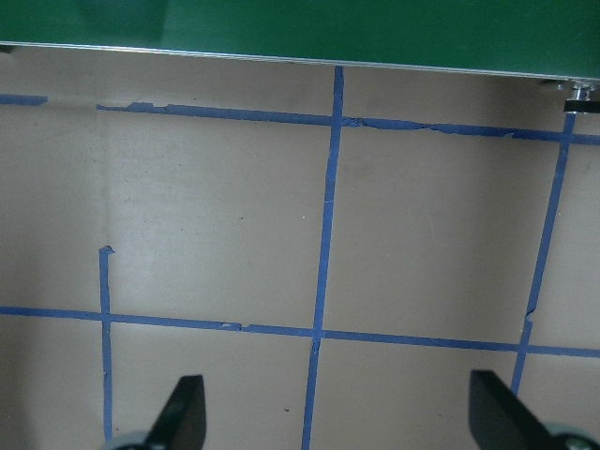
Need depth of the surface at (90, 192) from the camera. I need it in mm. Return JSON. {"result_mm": 471}
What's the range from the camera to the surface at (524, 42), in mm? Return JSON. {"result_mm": 362}
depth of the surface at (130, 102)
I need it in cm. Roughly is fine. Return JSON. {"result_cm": 45}
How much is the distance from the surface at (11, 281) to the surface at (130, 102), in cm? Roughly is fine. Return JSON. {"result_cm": 25}
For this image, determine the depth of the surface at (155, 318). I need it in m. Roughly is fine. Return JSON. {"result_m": 0.50}
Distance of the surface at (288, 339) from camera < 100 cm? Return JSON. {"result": true}
